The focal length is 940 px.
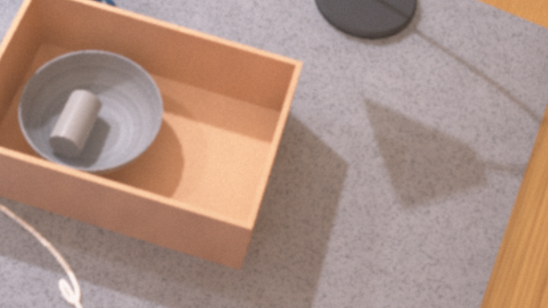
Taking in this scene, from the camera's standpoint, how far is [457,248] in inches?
50.32

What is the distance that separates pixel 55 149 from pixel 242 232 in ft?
0.97

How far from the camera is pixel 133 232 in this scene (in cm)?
120.8

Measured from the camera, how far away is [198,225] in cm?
114.1

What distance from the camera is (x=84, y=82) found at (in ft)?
4.28

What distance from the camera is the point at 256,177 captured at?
4.224 ft

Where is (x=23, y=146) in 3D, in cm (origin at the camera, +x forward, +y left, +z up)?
(126.0, 34.0, 1.0)

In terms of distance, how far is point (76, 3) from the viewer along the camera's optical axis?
4.121 ft

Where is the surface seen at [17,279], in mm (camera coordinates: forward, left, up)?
(1167, 321, -157)

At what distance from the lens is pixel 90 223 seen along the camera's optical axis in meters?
1.22

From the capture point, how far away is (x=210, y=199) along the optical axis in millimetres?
1260

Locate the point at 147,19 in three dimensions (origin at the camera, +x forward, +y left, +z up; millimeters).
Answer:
(1253, 169, 181)

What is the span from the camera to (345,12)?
56.65 inches
